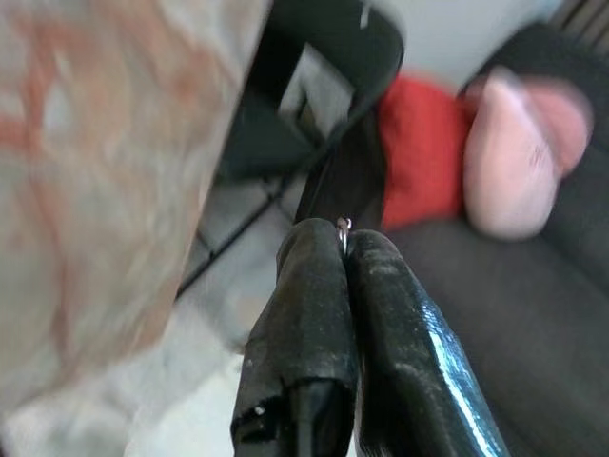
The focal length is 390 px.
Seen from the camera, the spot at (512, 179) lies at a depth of 81cm.
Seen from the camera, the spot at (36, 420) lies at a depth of 68cm.
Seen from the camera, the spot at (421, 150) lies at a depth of 84cm.
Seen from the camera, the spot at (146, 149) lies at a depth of 34cm.
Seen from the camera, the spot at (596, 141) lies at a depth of 83cm.
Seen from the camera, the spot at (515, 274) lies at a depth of 85cm.
